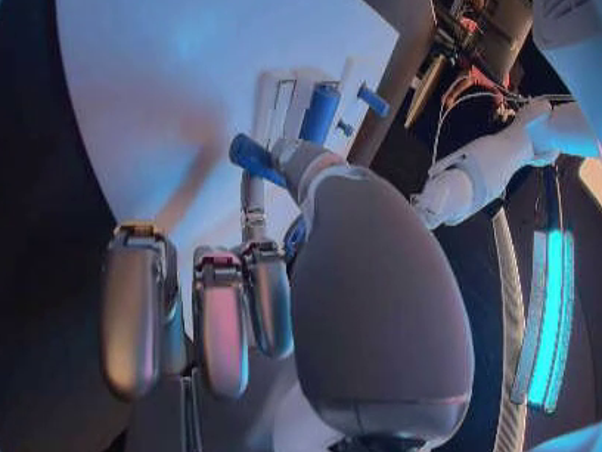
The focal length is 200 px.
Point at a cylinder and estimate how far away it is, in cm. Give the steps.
Position in the image: (320, 113)
Edges: (308, 106), (334, 115)
Size in pixels = sqrt((334 - 308)**2 + (115 - 106)**2) = 28 px
True size ~ 2.2 cm
Distance from the camera = focal length * true size / size in pixels = 200 * 2.2 / 28 = 15.7 cm
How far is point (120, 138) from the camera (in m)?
0.069
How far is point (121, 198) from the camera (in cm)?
8.5
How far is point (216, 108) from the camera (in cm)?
10.7
